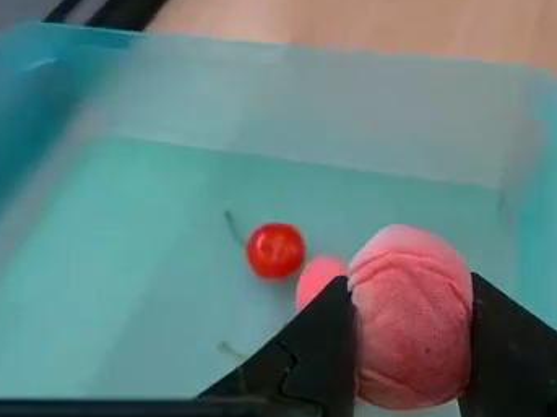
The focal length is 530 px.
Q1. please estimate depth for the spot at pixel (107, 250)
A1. 26.2 cm, roughly.

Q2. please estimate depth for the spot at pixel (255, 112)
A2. 25.3 cm, roughly.

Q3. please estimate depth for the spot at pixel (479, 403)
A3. 7.9 cm, roughly.

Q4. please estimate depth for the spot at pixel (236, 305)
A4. 23.2 cm, roughly.

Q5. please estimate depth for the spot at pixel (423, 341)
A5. 8.1 cm, roughly.

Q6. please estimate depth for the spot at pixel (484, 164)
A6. 22.8 cm, roughly.

